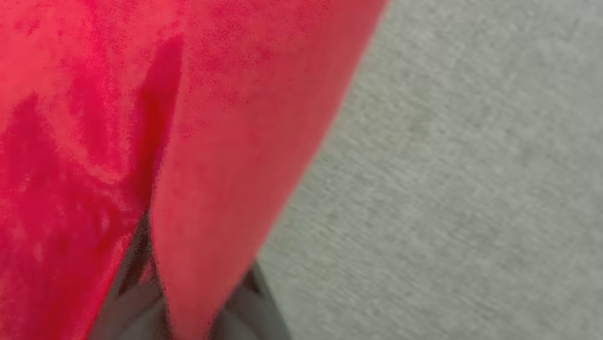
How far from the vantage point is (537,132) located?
0.576ft

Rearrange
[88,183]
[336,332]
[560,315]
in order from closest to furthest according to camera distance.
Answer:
[88,183] → [336,332] → [560,315]

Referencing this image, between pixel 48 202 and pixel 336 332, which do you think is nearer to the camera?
pixel 48 202

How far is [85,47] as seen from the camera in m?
0.127

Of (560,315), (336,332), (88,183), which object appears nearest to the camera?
(88,183)

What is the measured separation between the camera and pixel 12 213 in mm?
127

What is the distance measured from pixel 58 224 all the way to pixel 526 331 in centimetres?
14.5

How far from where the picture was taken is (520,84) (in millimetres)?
175

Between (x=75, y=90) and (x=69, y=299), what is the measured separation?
5.7cm

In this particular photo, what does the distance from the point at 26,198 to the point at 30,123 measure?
2.1 cm

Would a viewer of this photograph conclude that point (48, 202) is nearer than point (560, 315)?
Yes

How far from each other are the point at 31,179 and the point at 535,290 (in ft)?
0.511

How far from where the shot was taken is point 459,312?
164 millimetres

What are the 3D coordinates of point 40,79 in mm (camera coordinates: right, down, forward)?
(-71, -26, 128)

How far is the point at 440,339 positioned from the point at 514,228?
41 mm

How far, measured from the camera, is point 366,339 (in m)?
0.154

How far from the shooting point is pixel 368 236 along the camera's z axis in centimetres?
15.5

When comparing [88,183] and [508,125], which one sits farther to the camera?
[508,125]

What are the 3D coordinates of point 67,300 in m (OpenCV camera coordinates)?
(-0.063, 0.036, 0.127)

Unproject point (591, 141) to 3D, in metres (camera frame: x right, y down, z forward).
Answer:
(0.090, -0.009, 0.183)

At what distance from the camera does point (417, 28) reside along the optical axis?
16.3 cm

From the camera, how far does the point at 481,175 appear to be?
16.8 centimetres

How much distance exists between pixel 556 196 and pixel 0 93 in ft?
0.559
